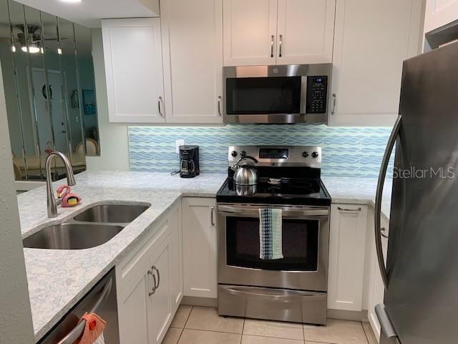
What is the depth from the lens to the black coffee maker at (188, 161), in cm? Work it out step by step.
Edges: (188, 145), (188, 177)
True span across the line of sight ≈ 26.7 cm
Span in pixels = 177 - 145 = 32 px
Focal length ≈ 340 px
Depth = focal length × true span / span in pixels = 340 × 26.7 / 32 = 283.7 cm
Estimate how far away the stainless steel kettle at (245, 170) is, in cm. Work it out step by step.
Edges: (244, 155), (244, 185)
True span across the line of sight ≈ 22.1 cm
Span in pixels = 185 - 155 = 30 px
Depth = focal length × true span / span in pixels = 340 × 22.1 / 30 = 250.5 cm
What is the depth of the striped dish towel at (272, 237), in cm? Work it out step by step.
Edges: (270, 208), (271, 260)
True span across the line of sight ≈ 33.8 cm
Span in pixels = √((271 - 270)² + (260 - 208)²) = 52 px
Depth = focal length × true span / span in pixels = 340 × 33.8 / 52 = 221.0 cm
